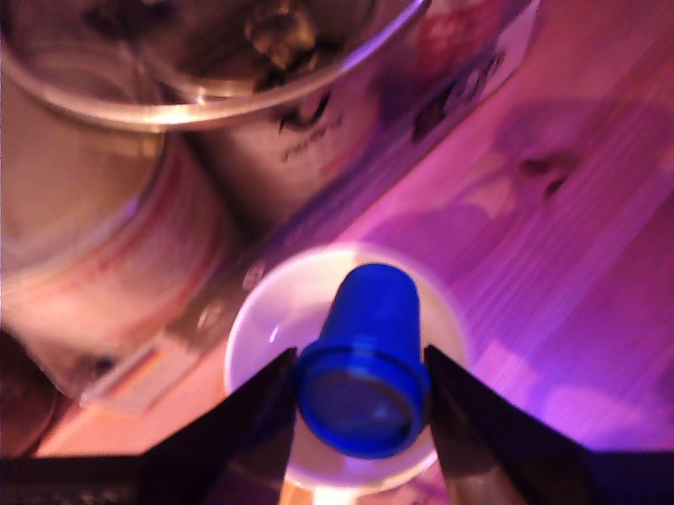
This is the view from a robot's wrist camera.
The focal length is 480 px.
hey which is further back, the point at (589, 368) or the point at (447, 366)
The point at (589, 368).
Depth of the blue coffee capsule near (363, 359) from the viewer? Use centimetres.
Approx. 10.0 centimeters.
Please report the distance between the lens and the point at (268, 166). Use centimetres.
Approx. 19.7 centimeters.
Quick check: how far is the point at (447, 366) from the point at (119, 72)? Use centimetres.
Approx. 14.3 centimeters.
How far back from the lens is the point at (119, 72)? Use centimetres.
Approx. 16.4 centimeters.
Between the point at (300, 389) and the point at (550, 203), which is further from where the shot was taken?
The point at (550, 203).
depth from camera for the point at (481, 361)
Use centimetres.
Approx. 23.3 centimeters.
